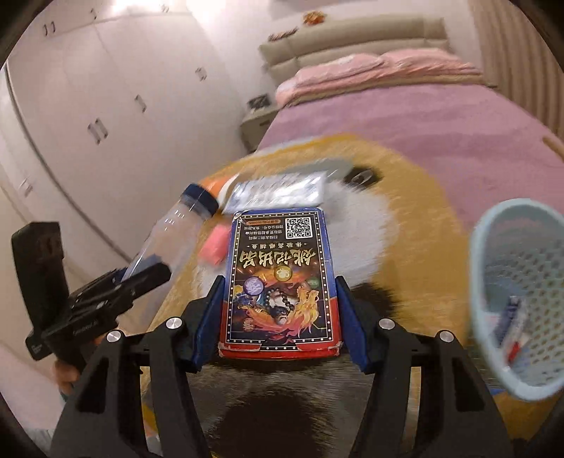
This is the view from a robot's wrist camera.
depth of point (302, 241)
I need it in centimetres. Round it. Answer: That's 13 centimetres.
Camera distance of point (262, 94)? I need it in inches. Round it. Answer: About 83 inches.
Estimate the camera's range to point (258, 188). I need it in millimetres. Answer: 280 millimetres or so.
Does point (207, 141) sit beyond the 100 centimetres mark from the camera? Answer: Yep.
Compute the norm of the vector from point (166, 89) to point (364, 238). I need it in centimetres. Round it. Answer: 170 centimetres or so.
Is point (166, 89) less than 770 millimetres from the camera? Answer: Nope.
